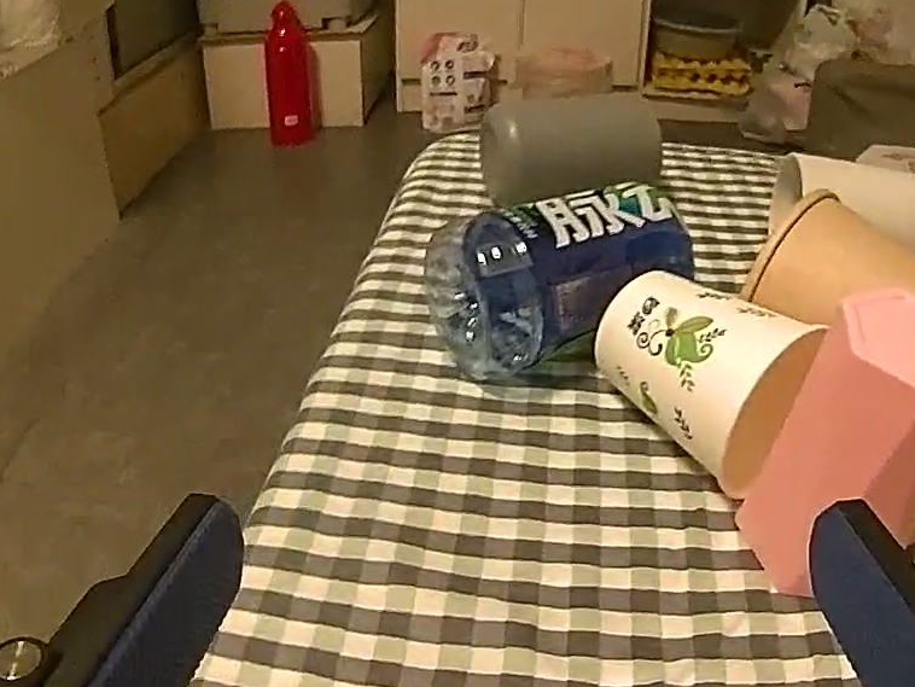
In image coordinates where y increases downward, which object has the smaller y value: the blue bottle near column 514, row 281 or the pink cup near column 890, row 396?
the blue bottle

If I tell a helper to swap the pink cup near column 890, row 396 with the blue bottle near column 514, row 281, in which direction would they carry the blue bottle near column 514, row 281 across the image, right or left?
right

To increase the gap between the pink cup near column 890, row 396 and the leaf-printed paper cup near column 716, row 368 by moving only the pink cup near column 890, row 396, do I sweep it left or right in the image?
right

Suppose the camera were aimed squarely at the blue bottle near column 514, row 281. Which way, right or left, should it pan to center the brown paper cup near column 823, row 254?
right

